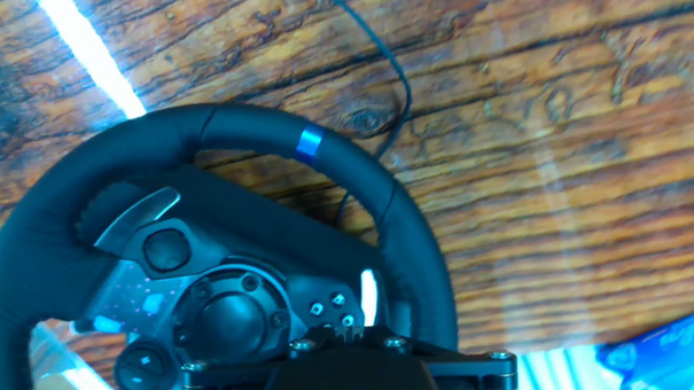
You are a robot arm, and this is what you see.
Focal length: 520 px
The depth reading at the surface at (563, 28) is 27.0 centimetres.
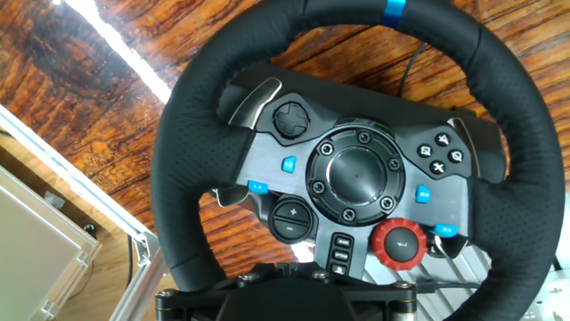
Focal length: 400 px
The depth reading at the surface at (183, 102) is 26.4 centimetres.
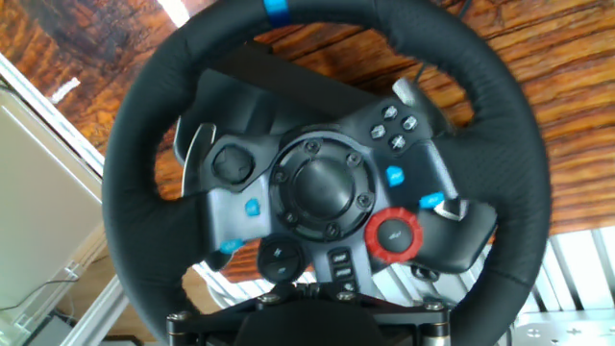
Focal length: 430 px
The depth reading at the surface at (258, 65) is 36.5 centimetres.
